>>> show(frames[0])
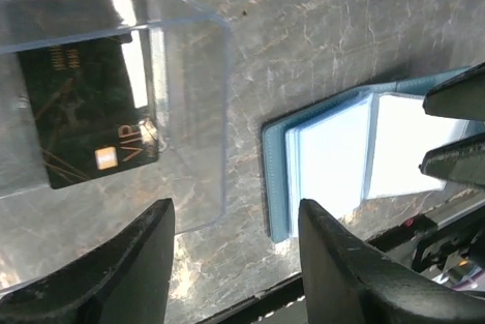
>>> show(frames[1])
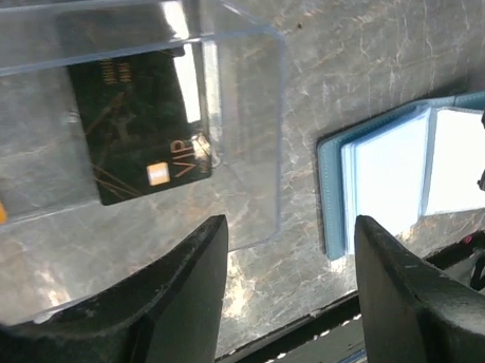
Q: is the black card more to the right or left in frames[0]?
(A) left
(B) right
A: (A) left
